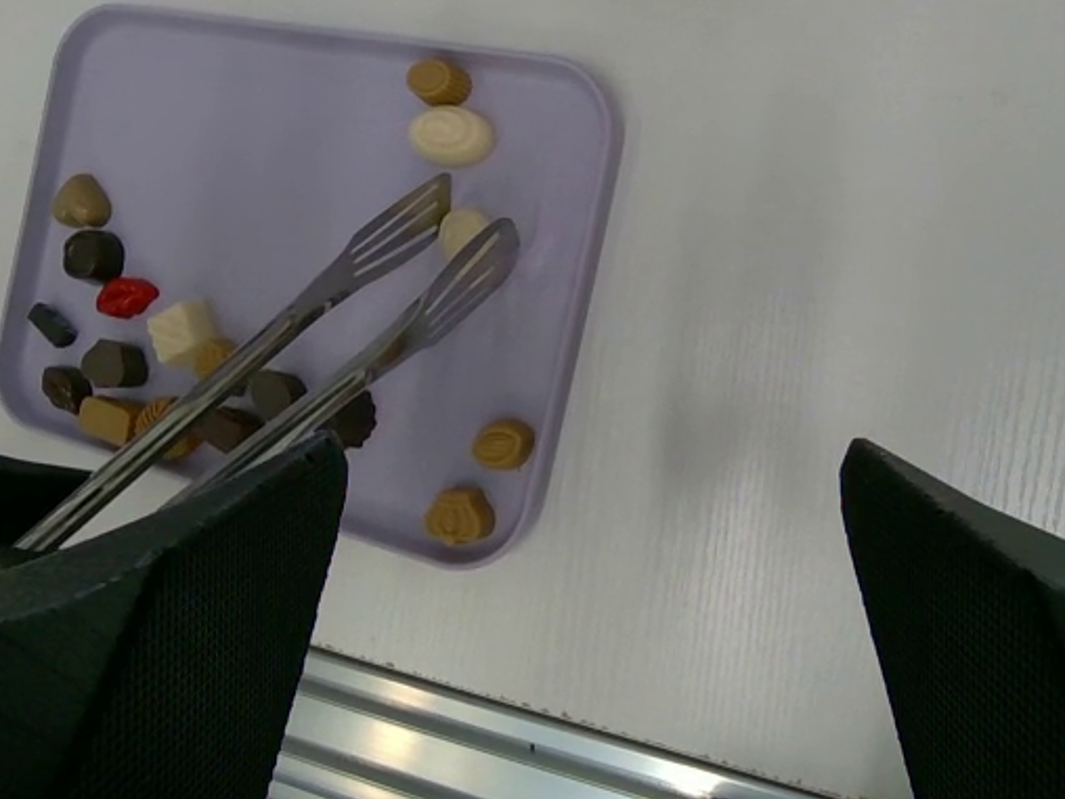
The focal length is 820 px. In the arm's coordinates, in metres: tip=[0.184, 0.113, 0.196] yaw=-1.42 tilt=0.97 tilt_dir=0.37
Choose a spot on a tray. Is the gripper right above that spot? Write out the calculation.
Tray: pixel (290, 103)
Where the gripper would land: (737, 426)
Offset right in the picture ≈ -0.210 m
Offset up in the picture ≈ 0.150 m
Picture right, in the arm's axes = (cos(yaw), sin(yaw)) = (cos(-1.42), sin(-1.42)) = (0.150, -0.989)
Picture up, in the arm's axes = (-sin(yaw), cos(yaw)) = (0.989, 0.150)
Move = offset right × picture right + offset up × picture up = -0.210 × (0.150, -0.989) + 0.150 × (0.989, 0.150) = (0.117, 0.230) m
New position = tip + move = (0.184, 0.113) + (0.117, 0.230) = (0.301, 0.343) m
Length of the move = √(0.117² + 0.230²) = 0.258 m
Lined up (within 0.02 m)? 0.258 ≥ 0.02, so no
